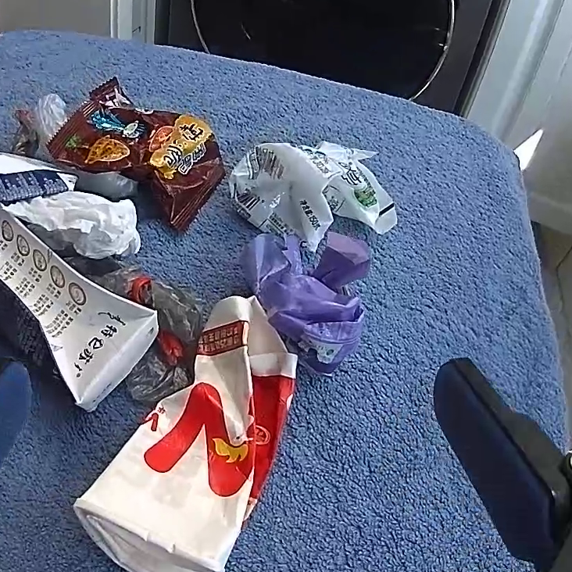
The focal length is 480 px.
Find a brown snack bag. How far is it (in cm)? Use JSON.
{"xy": [140, 151], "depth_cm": 30.2}
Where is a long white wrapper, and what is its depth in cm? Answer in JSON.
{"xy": [54, 299], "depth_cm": 21.8}
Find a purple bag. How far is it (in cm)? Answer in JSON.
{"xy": [312, 291], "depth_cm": 21.9}
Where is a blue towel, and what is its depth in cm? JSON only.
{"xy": [398, 502], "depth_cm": 18.9}
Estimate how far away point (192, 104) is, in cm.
41.6
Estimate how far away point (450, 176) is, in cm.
38.1
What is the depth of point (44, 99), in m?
0.309
